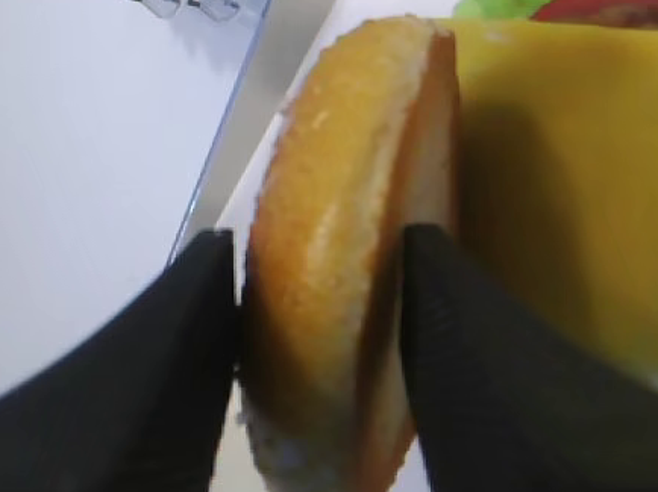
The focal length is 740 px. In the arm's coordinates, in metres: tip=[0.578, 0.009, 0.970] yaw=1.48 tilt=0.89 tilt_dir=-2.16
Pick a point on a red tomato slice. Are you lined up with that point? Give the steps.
Red tomato slice: at (649, 6)
Going straight down, the gripper lands at: (315, 309)
Error right in the image ≈ 0.022 m
Error up in the image ≈ 0.056 m
Image right, in the arm's axes = (cos(yaw), sin(yaw)) = (cos(1.48), sin(1.48)) = (0.091, 0.996)
Image up, in the arm's axes = (-sin(yaw), cos(yaw)) = (-0.996, 0.091)
Move = error right × image right + error up × image up = 0.022 × (0.091, 0.996) + 0.056 × (-0.996, 0.091) = (-0.054, 0.027) m
Goal = tip + move = (0.578, 0.009) + (-0.054, 0.027) = (0.524, 0.036) m
Distance to move = √((-0.054)² + 0.027²) = 0.060 m
Lined up (within 0.02 m)? 0.060 ≥ 0.02, so no
